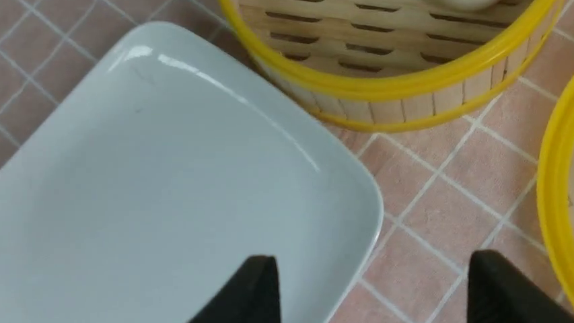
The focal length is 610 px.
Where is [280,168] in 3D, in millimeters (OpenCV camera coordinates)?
(-4, 5, 406)

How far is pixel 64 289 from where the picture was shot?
16.62 inches

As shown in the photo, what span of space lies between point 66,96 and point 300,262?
0.752ft

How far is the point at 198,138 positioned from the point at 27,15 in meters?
0.20

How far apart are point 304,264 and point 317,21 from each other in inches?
6.39

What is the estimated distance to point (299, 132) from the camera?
1.320ft

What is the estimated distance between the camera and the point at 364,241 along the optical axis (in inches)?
14.07

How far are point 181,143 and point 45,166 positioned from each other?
3.93 inches

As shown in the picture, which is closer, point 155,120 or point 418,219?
point 418,219

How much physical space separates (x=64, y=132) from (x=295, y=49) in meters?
0.18

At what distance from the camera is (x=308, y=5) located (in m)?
0.41

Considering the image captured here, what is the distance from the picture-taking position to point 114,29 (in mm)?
491

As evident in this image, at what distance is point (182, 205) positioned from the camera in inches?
16.48

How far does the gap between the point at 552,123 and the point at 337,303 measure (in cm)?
16.8

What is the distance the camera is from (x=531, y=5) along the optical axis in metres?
0.33

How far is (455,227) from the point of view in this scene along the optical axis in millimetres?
366

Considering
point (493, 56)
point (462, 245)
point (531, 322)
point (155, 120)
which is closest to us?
point (531, 322)

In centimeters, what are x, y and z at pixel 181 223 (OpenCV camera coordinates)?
(-6.9, 4.1, 41.5)

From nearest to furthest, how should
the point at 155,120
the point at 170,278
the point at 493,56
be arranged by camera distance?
the point at 493,56 → the point at 170,278 → the point at 155,120

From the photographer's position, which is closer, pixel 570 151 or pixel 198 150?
pixel 570 151

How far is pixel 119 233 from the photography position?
0.42 meters

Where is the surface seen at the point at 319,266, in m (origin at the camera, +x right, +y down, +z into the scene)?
(0.020, 0.065, 0.377)

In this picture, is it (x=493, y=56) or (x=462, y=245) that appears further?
(x=462, y=245)
